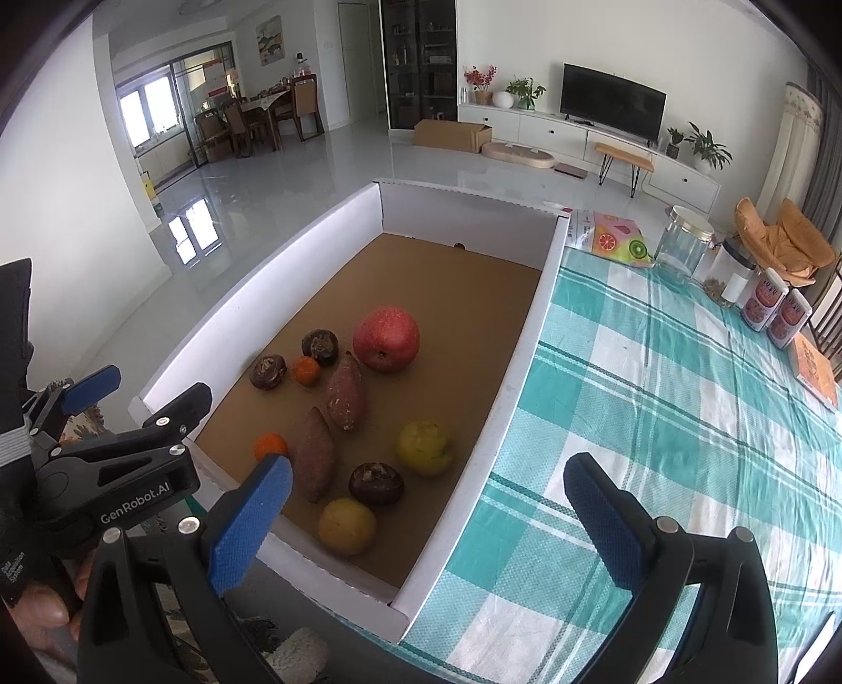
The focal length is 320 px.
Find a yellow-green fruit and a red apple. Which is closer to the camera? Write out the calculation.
Yellow-green fruit: at (346, 523), depth ≈ 21.8 cm
Red apple: at (387, 340), depth ≈ 30.5 cm
Comparison: 21.8 < 30.5
Closer to the camera: yellow-green fruit
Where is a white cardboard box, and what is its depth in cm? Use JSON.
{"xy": [521, 233], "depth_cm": 42.1}
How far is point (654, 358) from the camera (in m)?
0.353
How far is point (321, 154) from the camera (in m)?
2.535
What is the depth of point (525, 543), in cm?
24.0
